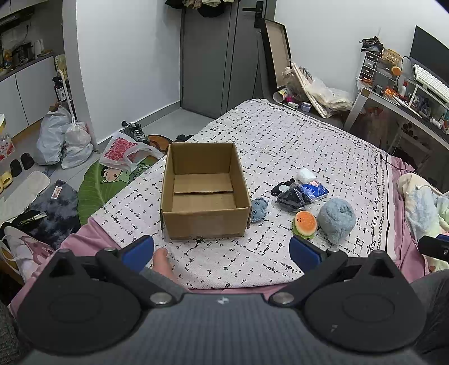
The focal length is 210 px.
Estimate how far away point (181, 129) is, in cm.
156.0
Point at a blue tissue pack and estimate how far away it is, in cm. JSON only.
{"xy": [316, 190], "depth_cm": 47.0}
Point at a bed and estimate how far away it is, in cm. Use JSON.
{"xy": [295, 135], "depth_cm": 70.5}
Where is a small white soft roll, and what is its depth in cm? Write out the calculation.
Position in the image: (306, 175)
Edge pixels: (297, 171), (312, 181)
Apparent span = √((312 - 297)² + (181 - 171)²) = 18 px
Actual span ≈ 4.5 cm
Depth = focal length · actual span / apparent span = 210 · 4.5 / 18 = 52.5 cm
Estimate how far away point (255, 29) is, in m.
1.096
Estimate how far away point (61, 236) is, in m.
0.776
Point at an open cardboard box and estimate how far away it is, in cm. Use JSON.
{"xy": [206, 194], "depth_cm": 47.6}
